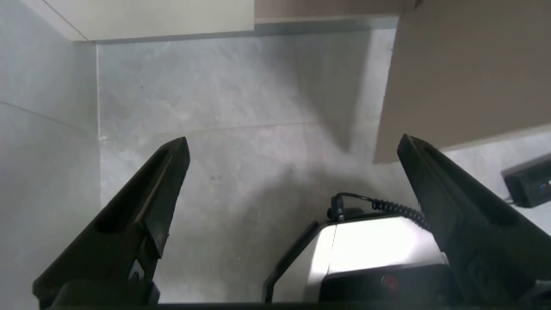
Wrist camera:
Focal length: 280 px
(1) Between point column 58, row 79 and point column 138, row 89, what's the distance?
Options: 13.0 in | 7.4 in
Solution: 7.4 in
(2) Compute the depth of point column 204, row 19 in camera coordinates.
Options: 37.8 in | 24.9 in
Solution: 24.9 in
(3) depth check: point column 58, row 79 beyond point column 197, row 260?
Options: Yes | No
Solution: No
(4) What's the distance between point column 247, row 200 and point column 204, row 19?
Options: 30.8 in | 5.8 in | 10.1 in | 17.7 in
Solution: 17.7 in
